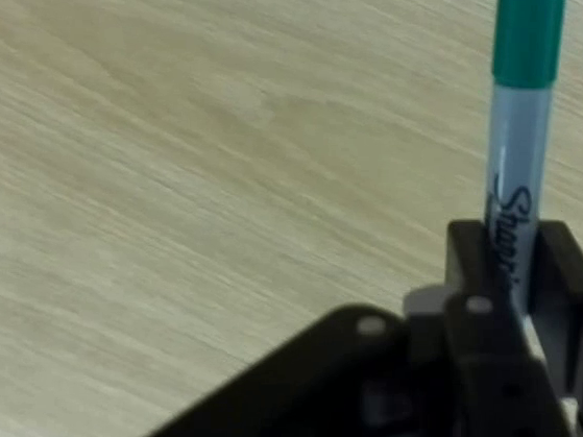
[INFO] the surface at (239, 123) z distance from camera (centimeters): 38.6
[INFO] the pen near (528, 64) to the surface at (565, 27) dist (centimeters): 22.0
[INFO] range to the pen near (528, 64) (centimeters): 14.9
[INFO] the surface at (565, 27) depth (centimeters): 34.4
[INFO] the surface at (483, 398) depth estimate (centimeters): 9.5
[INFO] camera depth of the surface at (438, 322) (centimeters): 13.0
